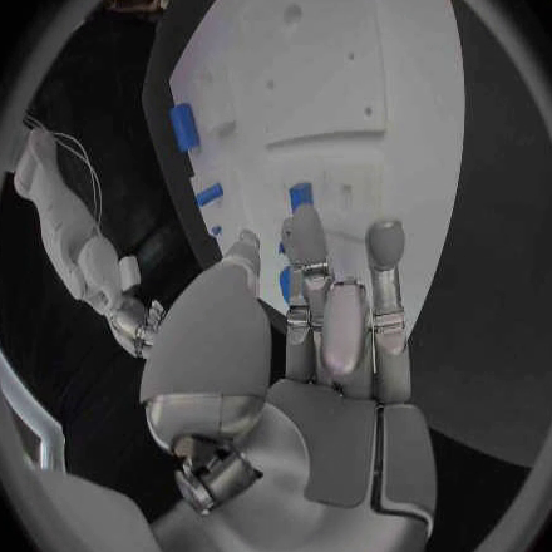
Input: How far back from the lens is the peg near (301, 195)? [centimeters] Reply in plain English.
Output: The distance from the camera to the peg near (301, 195) is 12.7 centimeters.
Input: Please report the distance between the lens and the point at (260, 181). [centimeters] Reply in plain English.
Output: The range from the camera to the point at (260, 181) is 18.2 centimeters.
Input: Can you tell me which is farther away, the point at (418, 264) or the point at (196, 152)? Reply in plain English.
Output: Given the point at (418, 264) and the point at (196, 152), the farther one from the lens is the point at (196, 152).
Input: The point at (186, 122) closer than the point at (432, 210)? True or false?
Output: false
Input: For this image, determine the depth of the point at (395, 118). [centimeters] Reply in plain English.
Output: The photo places the point at (395, 118) at a depth of 7.2 centimeters.
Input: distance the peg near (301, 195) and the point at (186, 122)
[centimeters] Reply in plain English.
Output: Measured point to point, the peg near (301, 195) and the point at (186, 122) are 21.7 centimeters apart.
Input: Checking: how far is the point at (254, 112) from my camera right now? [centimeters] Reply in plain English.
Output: The estimated depth of the point at (254, 112) from the camera is 13.8 centimeters.
